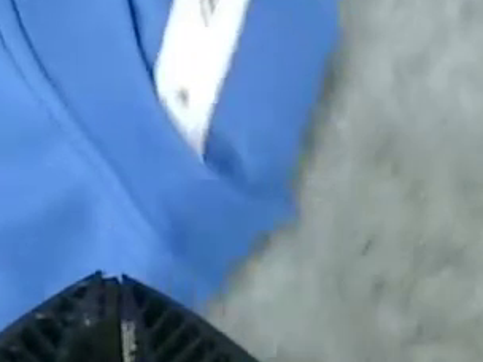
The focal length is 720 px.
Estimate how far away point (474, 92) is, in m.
0.142
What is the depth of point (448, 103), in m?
0.143
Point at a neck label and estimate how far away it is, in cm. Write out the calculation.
Pixel: (202, 26)
Endpoints: (163, 33), (234, 51)
Apparent size = √((234 − 163)² + (51 − 33)²) = 73 px
Actual size ≈ 1.4 cm
Depth = focal length × actual size ÷ apparent size = 720 × 1.4 ÷ 73 = 13.8 cm
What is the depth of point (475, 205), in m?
0.152
